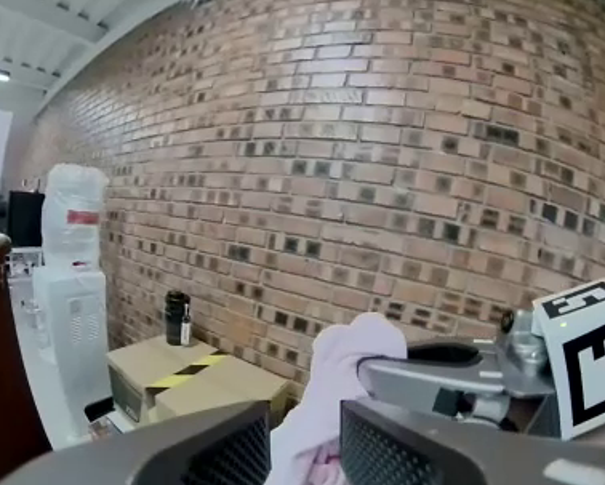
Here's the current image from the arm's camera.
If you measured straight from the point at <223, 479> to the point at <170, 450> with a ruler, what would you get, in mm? Roughly 24 millimetres.
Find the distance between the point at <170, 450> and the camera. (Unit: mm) Roughly 41 millimetres.
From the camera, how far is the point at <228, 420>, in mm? Roughly 64 millimetres.
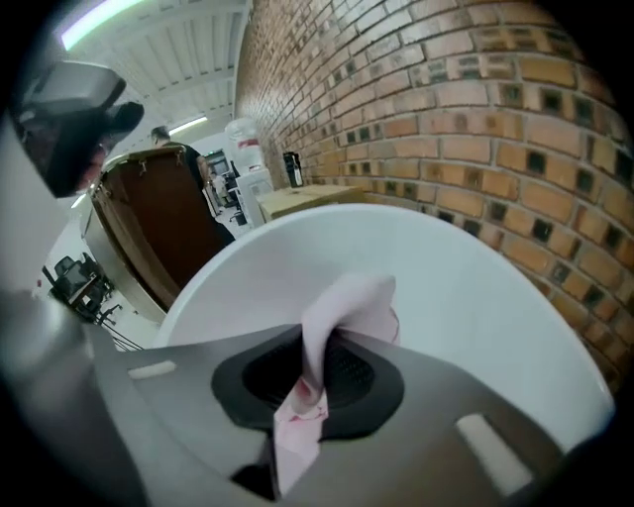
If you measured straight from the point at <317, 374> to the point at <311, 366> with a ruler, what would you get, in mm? Roughly 9 millimetres.
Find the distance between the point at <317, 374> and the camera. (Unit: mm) Roughly 89 millimetres.
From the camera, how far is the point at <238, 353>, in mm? Roughly 60 millimetres.
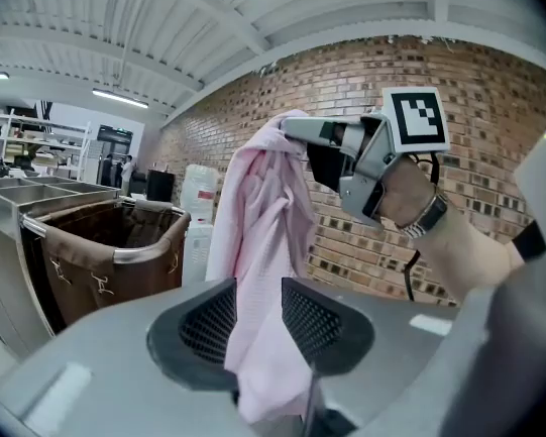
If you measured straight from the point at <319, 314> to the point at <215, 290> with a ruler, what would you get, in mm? Roughly 55 millimetres.
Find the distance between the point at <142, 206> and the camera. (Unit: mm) Roughly 461 millimetres.
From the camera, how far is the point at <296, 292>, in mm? Roughly 88 millimetres.
